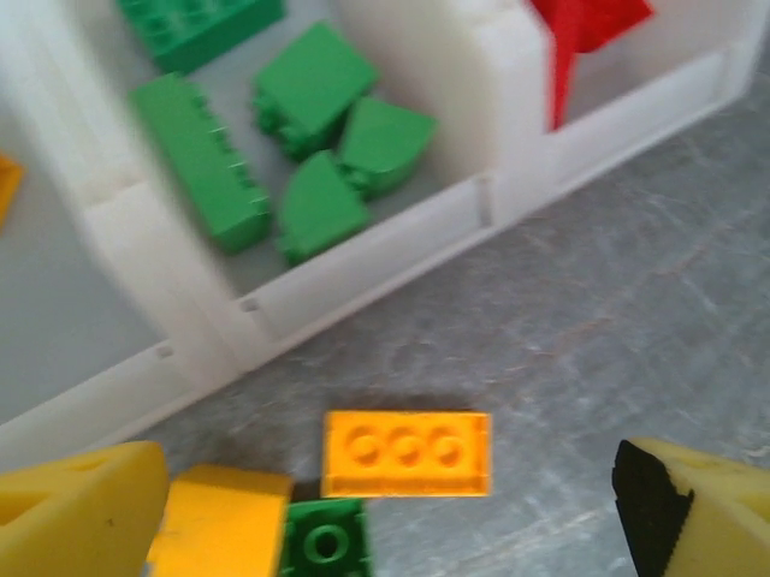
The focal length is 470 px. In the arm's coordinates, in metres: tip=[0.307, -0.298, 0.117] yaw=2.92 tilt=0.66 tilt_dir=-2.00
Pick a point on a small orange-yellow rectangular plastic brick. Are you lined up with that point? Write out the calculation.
Small orange-yellow rectangular plastic brick: at (383, 453)
Where the gripper would land if it went straight down: (350, 423)
Offset right in the image ≈ 0.012 m
Offset up in the image ≈ -0.012 m
Image right, in the arm's axes = (cos(yaw), sin(yaw)) = (cos(2.92), sin(2.92)) = (-0.976, 0.220)
Image up, in the arm's axes = (-sin(yaw), cos(yaw)) = (-0.220, -0.976)
Move = offset right · image right + offset up · image up = 0.012 · (-0.976, 0.220) + (-0.012) · (-0.220, -0.976) = (-0.009, 0.014) m
New position = tip + move = (0.307, -0.298) + (-0.009, 0.014) = (0.298, -0.284) m
Length of the move = √((-0.009)² + 0.014²) = 0.017 m
Lined up (within 0.02 m)? 0.017 < 0.02, so yes
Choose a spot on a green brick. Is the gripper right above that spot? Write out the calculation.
Green brick: at (306, 90)
Where the gripper would land if it went straight down: (350, 423)
Offset right in the image ≈ -0.020 m
Offset up in the image ≈ 0.124 m
Image right, in the arm's axes = (cos(yaw), sin(yaw)) = (cos(2.92), sin(2.92)) = (-0.976, 0.220)
Image up, in the arm's axes = (-sin(yaw), cos(yaw)) = (-0.220, -0.976)
Move = offset right · image right + offset up · image up = -0.020 · (-0.976, 0.220) + 0.124 · (-0.220, -0.976) = (-0.008, -0.125) m
New position = tip + move = (0.307, -0.298) + (-0.008, -0.125) = (0.299, -0.423) m
Length of the move = √((-0.008)² + (-0.125)²) = 0.125 m
Lined up (within 0.02 m)? 0.125 ≥ 0.02, so no
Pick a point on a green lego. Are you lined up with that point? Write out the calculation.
Green lego: at (231, 204)
Where the gripper would land if it went straight down: (350, 423)
Offset right in the image ≈ -0.044 m
Offset up in the image ≈ 0.078 m
Image right, in the arm's axes = (cos(yaw), sin(yaw)) = (cos(2.92), sin(2.92)) = (-0.976, 0.220)
Image up, in the arm's axes = (-sin(yaw), cos(yaw)) = (-0.220, -0.976)
Move = offset right · image right + offset up · image up = -0.044 · (-0.976, 0.220) + 0.078 · (-0.220, -0.976) = (0.026, -0.086) m
New position = tip + move = (0.307, -0.298) + (0.026, -0.086) = (0.333, -0.384) m
Length of the move = √(0.026² + (-0.086)²) = 0.090 m
Lined up (within 0.02 m)? 0.090 ≥ 0.02, so no
